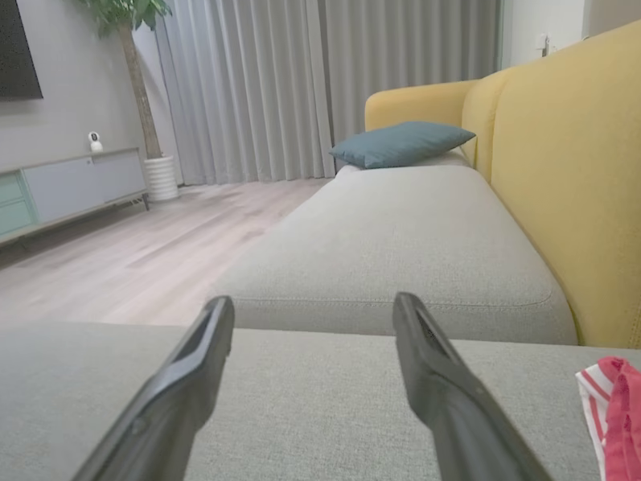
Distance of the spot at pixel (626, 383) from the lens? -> Approx. 21.9 centimetres.
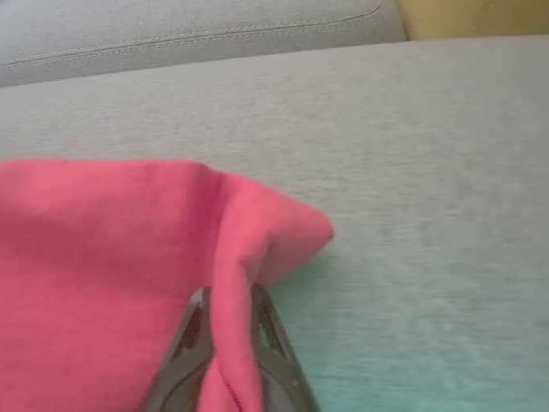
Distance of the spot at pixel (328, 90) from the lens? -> Approx. 20.7 centimetres.
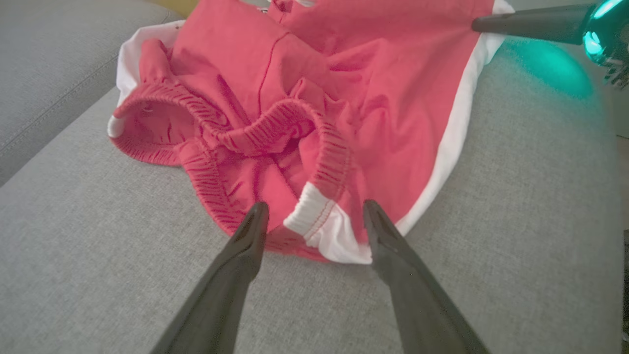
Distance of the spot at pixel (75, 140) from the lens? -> Approx. 21.6 centimetres.
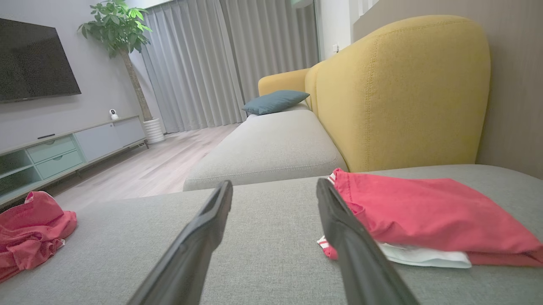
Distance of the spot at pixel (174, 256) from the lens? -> Approx. 6.7 centimetres.
